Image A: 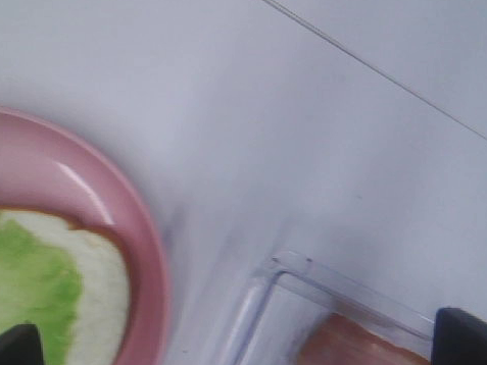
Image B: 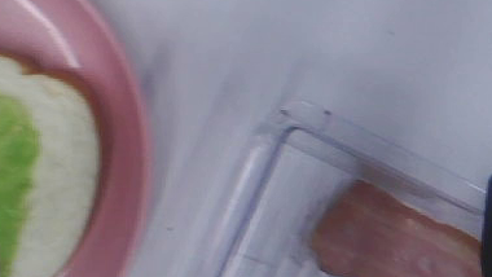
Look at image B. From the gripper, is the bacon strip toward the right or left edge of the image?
Right
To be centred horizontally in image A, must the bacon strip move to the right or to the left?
Left
